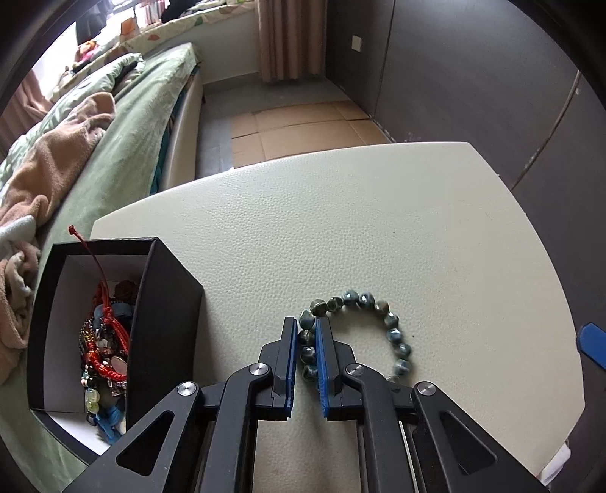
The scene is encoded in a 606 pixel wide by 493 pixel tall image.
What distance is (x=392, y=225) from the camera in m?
0.153

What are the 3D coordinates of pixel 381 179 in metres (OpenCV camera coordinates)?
(0.062, -0.068, 0.172)

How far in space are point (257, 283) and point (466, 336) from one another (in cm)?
13.7

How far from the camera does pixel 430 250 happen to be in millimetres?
145

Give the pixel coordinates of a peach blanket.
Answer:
(57, 159)

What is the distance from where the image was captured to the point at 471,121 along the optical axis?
43.7cm

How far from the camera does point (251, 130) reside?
912 millimetres

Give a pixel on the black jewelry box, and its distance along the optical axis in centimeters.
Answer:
[167, 303], 9.1 centimeters

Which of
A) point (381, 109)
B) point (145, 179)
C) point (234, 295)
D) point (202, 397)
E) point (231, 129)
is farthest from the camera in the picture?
point (231, 129)

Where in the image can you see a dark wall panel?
(474, 76)

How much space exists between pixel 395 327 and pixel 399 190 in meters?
0.106

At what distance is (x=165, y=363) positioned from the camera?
3.30 inches

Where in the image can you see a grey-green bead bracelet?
(379, 307)

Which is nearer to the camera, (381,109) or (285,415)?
(285,415)

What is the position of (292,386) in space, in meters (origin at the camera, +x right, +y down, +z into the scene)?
(-0.004, 0.046, 0.078)

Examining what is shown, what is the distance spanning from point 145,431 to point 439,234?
0.638 ft

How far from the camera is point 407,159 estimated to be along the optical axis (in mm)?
185

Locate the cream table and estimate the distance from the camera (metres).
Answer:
(360,227), 0.153 metres

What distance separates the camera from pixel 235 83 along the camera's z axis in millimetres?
1122

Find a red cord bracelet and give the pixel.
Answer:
[118,328]

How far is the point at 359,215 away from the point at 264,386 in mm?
124

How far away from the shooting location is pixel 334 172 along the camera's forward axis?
175 mm

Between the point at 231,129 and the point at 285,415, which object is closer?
the point at 285,415
